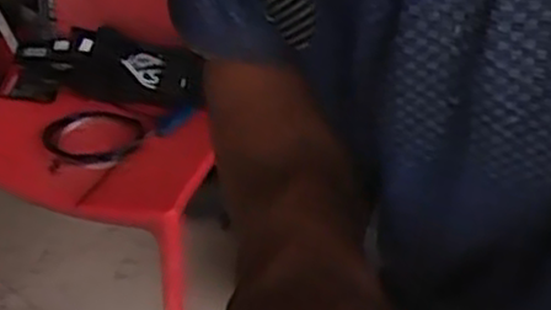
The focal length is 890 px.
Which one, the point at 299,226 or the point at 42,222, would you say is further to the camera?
the point at 42,222

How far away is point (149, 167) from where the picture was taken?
129.9 cm

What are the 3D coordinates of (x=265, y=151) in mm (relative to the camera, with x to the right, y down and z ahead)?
(-5, -1, 402)

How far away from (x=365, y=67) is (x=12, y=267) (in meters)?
1.562

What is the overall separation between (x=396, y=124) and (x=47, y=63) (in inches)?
50.73

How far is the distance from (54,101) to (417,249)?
3.803 feet

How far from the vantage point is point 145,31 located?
1539 mm

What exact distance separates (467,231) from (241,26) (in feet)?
0.452

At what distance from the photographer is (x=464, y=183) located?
32.7 centimetres

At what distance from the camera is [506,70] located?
274 mm

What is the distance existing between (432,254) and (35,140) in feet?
3.649

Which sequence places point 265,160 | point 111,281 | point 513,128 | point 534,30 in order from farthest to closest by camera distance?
point 111,281
point 265,160
point 513,128
point 534,30

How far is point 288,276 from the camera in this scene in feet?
1.031

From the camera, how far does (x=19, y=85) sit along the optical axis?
147.8 cm

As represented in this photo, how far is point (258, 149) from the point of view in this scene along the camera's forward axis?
407 millimetres

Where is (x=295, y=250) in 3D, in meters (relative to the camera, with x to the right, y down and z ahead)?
(0.007, 0.035, 0.332)

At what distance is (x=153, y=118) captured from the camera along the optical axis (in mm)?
1417

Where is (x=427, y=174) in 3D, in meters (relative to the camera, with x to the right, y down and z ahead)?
(0.055, 0.007, 0.334)

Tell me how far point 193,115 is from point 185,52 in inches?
5.41

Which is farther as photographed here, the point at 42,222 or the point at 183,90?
the point at 42,222

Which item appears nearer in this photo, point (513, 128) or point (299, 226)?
point (513, 128)

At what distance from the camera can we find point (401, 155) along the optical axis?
12.94 inches

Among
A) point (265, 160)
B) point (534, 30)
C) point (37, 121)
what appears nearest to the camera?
point (534, 30)
